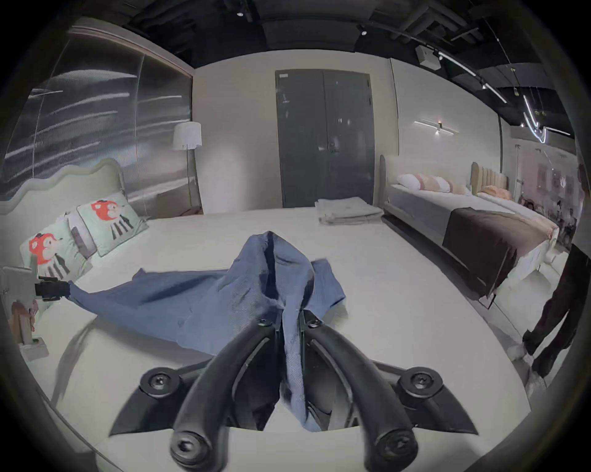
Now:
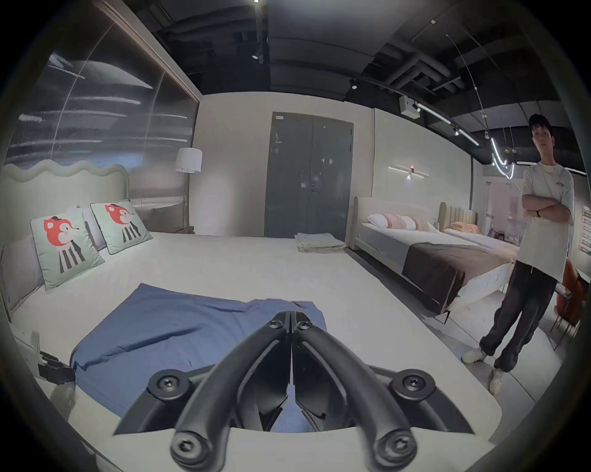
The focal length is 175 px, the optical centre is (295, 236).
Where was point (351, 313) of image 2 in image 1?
[409, 345]
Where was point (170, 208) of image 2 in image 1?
[177, 190]
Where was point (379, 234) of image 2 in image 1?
[413, 197]
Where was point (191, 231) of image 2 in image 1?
[198, 211]
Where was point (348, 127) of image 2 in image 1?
[364, 78]
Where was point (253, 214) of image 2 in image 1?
[268, 184]
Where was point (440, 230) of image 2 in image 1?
[474, 194]
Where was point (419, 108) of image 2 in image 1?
[441, 56]
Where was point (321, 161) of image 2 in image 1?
[339, 122]
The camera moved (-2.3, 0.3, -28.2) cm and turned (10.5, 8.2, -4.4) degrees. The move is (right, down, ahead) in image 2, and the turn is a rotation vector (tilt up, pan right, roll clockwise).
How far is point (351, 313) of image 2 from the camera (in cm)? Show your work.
Match in image 1: (409, 345)
Lens distortion: too large to triangulate
Depth ≈ 48.4 cm
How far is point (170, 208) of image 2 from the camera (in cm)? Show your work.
Match in image 1: (177, 190)
Lens distortion: too large to triangulate
Depth ≈ 212.2 cm
